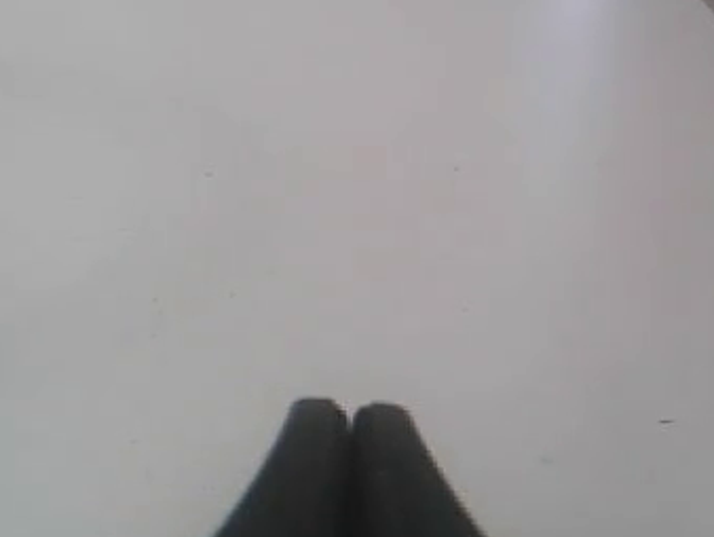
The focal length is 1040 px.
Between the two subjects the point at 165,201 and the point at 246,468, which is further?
the point at 165,201

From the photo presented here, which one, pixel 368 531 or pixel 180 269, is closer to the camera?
pixel 368 531

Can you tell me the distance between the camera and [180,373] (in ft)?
1.17

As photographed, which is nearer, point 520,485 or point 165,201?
point 520,485

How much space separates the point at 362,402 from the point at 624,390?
0.26 metres

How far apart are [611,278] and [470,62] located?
6.54 inches

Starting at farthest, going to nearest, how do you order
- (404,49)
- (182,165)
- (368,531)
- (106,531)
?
(404,49) > (182,165) > (106,531) > (368,531)

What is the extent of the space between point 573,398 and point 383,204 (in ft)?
0.40

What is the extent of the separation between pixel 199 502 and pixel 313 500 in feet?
0.77

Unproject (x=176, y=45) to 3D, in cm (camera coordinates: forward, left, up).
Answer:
(52.5, 9.2, 11.4)

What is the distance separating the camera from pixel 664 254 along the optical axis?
40.1 centimetres

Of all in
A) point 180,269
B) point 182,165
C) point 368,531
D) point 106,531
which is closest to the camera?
point 368,531

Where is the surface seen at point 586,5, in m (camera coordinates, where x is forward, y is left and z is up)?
(0.560, -0.125, 0.143)

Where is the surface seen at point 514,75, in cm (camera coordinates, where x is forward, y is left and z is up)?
(50.3, -7.7, 9.4)

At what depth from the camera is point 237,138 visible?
46.0cm

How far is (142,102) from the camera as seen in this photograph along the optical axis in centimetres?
48.3

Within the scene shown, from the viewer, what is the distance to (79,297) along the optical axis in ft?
1.26

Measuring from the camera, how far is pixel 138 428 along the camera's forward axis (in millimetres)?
337

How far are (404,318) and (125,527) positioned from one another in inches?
4.75

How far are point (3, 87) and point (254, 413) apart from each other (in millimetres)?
242

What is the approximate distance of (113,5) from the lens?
557mm

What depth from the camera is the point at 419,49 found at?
20.57 inches

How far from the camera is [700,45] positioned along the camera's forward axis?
526 mm
